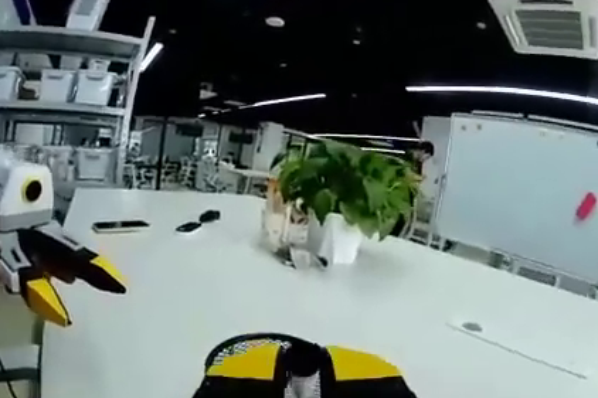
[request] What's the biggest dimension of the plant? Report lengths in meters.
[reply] 0.356 m
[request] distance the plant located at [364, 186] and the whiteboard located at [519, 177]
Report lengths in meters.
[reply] 0.903 m
